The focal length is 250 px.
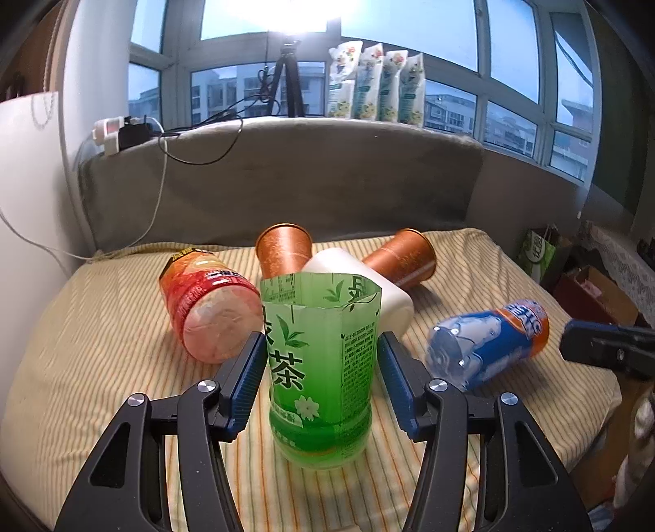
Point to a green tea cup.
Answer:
(321, 368)

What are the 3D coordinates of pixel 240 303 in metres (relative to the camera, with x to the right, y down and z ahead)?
(-0.067, 0.025, 0.196)

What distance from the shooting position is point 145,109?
0.672m

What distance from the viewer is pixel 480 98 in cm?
95.8

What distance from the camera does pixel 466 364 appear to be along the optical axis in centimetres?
15.0

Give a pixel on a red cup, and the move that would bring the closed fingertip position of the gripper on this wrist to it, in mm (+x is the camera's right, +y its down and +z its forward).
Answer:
(208, 307), offset (-86, -8, 45)

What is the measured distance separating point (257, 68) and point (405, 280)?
1.135 metres

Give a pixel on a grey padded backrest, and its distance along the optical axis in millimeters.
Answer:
(286, 184), 396 millimeters

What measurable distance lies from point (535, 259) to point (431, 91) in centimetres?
100.7

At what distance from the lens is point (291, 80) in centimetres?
39.0

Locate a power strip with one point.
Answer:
(119,135)

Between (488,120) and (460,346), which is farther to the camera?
(488,120)

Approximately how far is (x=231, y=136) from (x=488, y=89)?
4.919 feet

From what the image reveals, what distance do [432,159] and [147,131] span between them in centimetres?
52.8

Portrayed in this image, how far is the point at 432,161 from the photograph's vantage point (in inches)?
16.30

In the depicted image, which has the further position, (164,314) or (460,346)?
(164,314)

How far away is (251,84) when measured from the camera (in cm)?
86.4

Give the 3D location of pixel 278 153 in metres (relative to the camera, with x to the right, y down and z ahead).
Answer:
(-0.071, -0.189, 0.366)

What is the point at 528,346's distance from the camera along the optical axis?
6.30 inches

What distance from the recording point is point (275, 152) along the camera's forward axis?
36.5cm

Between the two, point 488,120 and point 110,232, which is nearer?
point 110,232
